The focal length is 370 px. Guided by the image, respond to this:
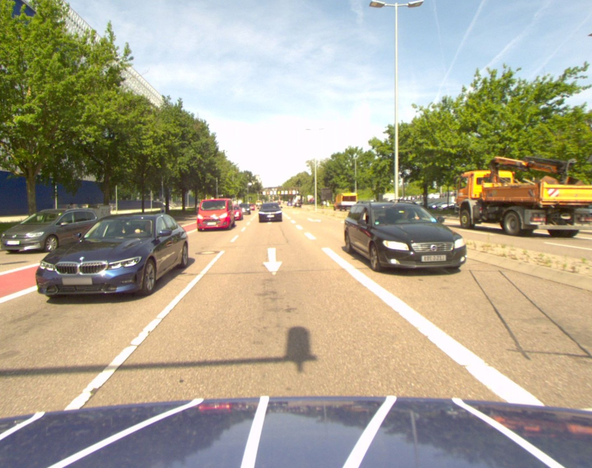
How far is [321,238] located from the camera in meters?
16.6

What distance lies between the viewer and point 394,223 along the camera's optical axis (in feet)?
33.6

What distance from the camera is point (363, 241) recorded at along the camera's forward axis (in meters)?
9.21

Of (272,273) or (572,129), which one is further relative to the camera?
(572,129)

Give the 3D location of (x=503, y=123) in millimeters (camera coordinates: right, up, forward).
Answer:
(18255, 9928, 34491)

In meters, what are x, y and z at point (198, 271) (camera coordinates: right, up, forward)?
(-2.54, -0.95, 9.54)

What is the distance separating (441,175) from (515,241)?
889 inches

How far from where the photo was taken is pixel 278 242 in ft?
50.7

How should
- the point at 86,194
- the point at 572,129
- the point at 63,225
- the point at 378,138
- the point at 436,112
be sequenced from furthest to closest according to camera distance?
the point at 86,194
the point at 378,138
the point at 436,112
the point at 572,129
the point at 63,225

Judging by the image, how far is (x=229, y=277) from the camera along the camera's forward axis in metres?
8.61

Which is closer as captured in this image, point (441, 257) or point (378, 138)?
point (441, 257)

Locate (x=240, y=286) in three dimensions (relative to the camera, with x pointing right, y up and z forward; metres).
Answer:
(-1.20, -1.08, 7.85)

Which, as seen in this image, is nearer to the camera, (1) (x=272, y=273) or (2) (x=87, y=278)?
(2) (x=87, y=278)

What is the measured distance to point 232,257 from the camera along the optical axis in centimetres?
1189

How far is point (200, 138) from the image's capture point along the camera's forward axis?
50906 mm

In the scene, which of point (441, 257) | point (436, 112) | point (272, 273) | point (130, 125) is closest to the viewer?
point (441, 257)

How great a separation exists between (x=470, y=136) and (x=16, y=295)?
3050 cm

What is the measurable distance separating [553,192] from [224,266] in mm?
12126

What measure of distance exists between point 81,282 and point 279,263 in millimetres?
5666

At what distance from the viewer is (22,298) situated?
275 inches

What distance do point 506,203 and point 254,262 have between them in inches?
493

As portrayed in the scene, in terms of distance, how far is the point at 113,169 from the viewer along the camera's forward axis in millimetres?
30457

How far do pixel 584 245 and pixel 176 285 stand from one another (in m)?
14.6
